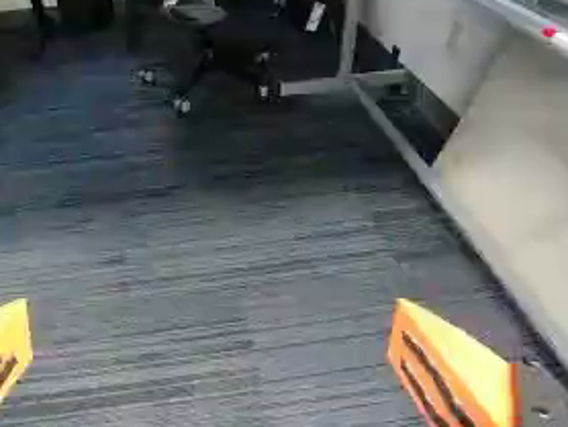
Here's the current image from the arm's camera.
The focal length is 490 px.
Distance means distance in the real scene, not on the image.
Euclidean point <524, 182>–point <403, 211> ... 0.36 metres
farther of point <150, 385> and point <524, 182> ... point <524, 182>
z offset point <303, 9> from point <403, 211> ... 1.14 metres
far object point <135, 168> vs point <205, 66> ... point <205, 66>
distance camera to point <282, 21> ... 2.85 metres
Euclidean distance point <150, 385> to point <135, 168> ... 0.87 metres
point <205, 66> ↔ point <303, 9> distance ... 0.83 metres
